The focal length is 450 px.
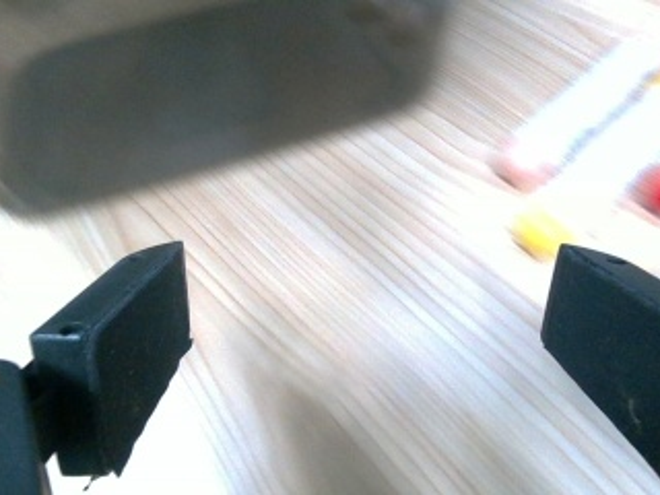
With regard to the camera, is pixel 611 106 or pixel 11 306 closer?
pixel 11 306

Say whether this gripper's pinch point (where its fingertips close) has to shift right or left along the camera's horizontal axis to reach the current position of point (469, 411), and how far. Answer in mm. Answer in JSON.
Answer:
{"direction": "right", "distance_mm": 34}

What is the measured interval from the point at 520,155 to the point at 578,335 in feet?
0.38

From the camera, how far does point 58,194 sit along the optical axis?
0.575ft

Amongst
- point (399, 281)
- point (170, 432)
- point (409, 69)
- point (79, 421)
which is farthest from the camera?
point (409, 69)

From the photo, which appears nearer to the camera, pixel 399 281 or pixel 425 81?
pixel 399 281

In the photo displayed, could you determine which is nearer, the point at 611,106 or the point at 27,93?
the point at 27,93

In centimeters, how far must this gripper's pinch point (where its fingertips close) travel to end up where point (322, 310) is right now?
4.1

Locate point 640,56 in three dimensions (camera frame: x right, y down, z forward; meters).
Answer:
(0.144, -0.089, 0.210)

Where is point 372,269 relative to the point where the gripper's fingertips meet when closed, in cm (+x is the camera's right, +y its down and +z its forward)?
(0.8, 0.1, 4.5)

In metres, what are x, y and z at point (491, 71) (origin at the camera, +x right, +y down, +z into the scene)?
(0.076, -0.082, 0.210)

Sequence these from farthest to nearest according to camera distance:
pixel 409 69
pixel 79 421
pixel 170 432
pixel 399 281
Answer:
pixel 409 69, pixel 399 281, pixel 170 432, pixel 79 421

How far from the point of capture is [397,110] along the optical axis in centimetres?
19.5

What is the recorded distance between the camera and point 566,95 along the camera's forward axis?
198 mm

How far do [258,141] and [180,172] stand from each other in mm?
35

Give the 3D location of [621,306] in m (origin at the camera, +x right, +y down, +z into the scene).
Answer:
(0.046, 0.009, 0.072)

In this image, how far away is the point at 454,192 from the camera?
174 mm

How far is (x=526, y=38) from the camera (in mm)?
222

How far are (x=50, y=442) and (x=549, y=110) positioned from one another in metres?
0.21

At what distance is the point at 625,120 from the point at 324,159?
12.7 centimetres

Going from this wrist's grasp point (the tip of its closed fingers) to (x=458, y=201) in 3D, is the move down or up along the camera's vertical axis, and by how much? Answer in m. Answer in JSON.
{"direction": "up", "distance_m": 0.024}

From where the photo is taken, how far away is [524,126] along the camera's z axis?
190mm

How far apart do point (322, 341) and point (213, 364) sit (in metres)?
0.04

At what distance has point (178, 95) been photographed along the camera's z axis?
154mm

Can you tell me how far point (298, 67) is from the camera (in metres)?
0.16

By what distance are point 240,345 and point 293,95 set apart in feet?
0.31

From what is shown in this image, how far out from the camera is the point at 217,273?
0.16 meters
